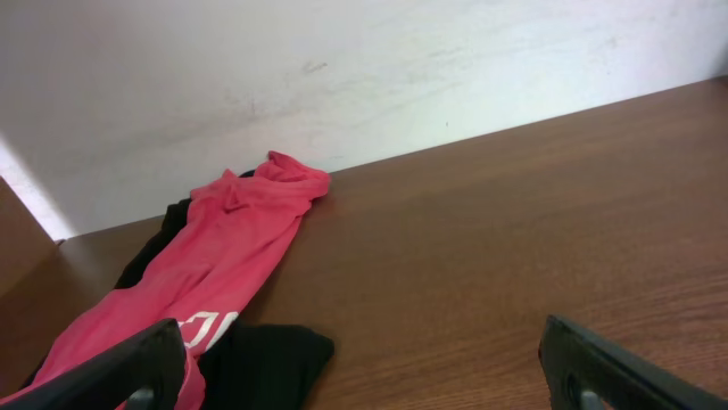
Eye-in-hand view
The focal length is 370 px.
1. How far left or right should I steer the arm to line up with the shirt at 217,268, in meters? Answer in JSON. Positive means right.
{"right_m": -0.166}
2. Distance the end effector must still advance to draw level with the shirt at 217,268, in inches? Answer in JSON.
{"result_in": 10.6}
